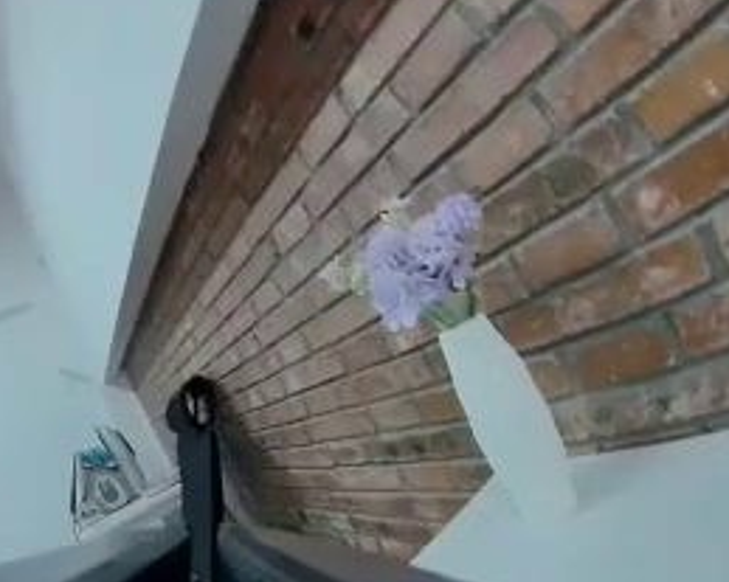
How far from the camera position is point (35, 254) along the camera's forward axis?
92.65 inches

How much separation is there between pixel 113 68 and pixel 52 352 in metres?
2.286

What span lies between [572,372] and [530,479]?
0.138 meters

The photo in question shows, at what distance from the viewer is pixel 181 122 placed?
0.648 m

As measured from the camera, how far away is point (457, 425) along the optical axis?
63.6 cm

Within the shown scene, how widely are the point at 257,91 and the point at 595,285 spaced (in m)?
0.555

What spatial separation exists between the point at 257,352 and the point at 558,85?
803 mm

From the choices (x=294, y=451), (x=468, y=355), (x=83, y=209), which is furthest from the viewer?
(x=83, y=209)

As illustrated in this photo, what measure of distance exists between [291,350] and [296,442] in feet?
0.904

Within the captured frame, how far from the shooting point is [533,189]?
461 millimetres

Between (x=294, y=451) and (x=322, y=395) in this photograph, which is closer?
(x=322, y=395)

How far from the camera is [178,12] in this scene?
48.7 centimetres

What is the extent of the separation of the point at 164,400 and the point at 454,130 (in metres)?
1.837

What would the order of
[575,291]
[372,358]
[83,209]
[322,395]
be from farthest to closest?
[83,209] > [322,395] > [372,358] > [575,291]

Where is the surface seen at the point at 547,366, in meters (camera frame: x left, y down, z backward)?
(-0.214, 0.084, -0.510)

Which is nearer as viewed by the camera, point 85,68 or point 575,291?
point 575,291

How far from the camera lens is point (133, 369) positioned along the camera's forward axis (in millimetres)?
2072

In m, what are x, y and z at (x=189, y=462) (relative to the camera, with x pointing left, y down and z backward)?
(0.512, 0.540, -1.176)

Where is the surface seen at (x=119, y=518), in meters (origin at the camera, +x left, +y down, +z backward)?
(0.983, 0.999, -1.457)

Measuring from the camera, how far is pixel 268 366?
3.184 ft

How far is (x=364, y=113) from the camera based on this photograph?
0.558 meters

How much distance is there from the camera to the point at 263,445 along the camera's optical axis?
44.93 inches

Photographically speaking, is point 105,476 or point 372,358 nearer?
point 372,358
